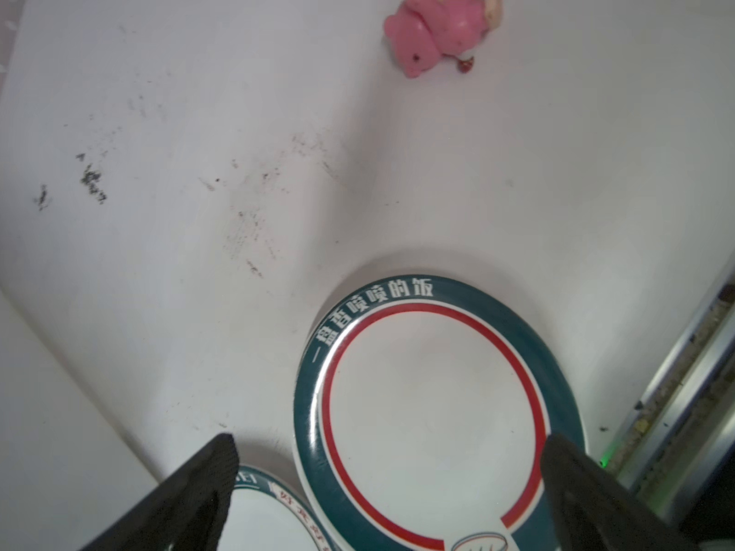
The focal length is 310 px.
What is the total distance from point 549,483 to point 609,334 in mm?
108

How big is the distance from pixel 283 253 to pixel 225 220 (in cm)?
6.4

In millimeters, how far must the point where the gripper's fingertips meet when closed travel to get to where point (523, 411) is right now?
117

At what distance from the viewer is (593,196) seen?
0.16 metres

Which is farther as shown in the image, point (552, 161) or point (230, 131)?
point (230, 131)

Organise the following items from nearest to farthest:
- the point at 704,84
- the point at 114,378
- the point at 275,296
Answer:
the point at 704,84 → the point at 275,296 → the point at 114,378

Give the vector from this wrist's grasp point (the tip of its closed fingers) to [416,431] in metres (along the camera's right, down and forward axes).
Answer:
(0.027, 0.047, 0.108)

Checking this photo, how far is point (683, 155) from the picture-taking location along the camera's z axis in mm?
143

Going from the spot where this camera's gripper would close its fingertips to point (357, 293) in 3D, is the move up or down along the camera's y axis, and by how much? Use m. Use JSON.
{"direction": "up", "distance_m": 0.038}

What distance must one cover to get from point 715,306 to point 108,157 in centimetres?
49.0

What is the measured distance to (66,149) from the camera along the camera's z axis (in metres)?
0.36

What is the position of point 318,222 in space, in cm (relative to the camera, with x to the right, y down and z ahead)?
(-3.5, -3.7, 23.1)

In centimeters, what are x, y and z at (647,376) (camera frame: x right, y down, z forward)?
(14.7, 5.0, 15.2)

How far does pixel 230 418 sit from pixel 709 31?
380mm

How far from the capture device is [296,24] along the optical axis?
0.778 feet

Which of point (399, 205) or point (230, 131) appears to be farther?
point (230, 131)

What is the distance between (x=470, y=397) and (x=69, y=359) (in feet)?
1.35

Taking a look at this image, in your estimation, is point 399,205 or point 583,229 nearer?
point 583,229

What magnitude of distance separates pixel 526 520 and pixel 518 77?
23.8 cm

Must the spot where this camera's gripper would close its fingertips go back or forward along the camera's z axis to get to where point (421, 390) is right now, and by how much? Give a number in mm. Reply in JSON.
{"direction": "forward", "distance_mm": 106}

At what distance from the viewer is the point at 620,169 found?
15.4cm

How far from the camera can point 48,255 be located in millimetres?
371

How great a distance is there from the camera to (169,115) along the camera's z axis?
0.966 ft

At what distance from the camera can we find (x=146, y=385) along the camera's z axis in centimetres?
30.4

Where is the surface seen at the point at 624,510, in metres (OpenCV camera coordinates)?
(0.054, 0.046, 0.062)

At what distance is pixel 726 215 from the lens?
0.14m

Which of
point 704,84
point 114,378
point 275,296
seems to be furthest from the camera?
point 114,378
